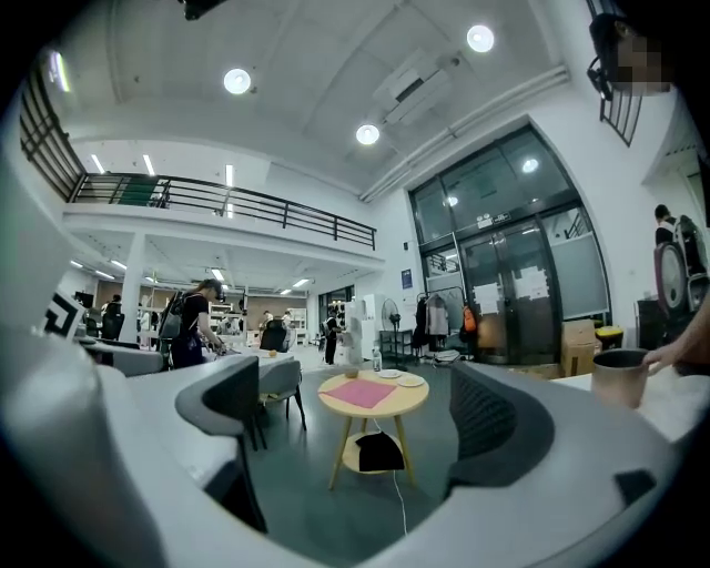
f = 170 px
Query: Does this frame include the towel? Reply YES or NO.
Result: YES
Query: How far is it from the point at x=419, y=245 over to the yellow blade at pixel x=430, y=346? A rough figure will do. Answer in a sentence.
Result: This photo doesn't show any yellow blade.
